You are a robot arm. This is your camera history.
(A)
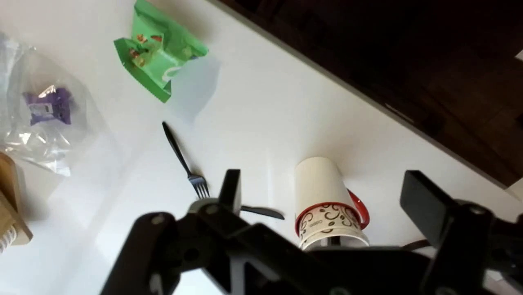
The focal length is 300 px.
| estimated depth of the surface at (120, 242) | 59 cm |
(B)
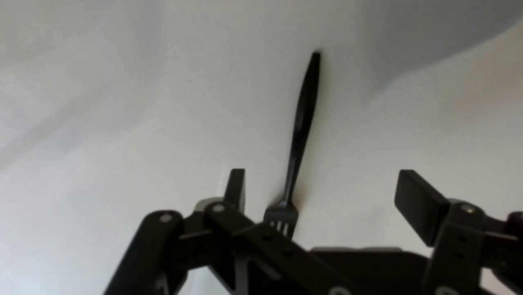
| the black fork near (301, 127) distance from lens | 17 cm |
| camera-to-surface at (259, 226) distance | 10 cm |
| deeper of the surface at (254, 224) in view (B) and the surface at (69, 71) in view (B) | the surface at (69, 71) in view (B) |
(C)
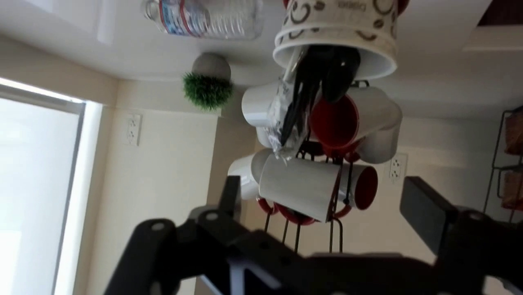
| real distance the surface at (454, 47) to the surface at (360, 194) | 30 cm |
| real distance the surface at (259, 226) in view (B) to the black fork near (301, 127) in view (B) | 9 cm |
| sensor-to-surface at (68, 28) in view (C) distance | 64 cm |
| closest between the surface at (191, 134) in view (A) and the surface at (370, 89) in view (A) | the surface at (191, 134) in view (A) |
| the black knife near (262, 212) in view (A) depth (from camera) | 54 cm |
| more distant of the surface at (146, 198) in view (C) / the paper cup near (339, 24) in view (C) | the surface at (146, 198) in view (C) |
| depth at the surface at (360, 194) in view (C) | 58 cm |
